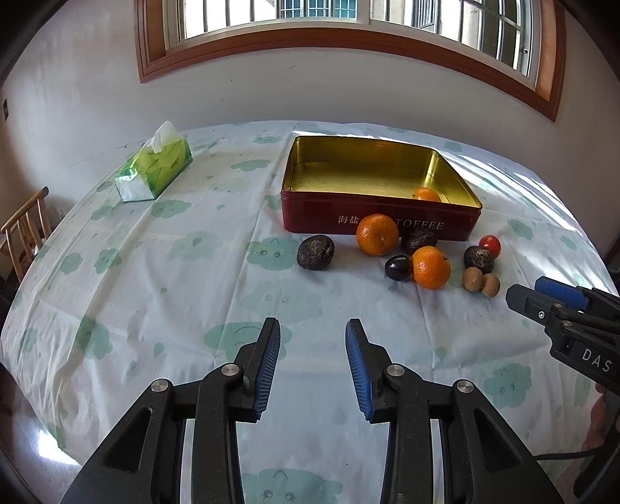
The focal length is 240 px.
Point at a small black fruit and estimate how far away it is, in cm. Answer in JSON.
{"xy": [315, 252], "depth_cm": 21.2}
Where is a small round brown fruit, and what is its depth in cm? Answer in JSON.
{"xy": [472, 275], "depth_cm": 19.5}
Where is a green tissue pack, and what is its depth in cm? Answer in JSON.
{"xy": [164, 156], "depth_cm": 32.4}
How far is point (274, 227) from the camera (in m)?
0.263
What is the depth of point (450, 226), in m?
0.239
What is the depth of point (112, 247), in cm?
24.8
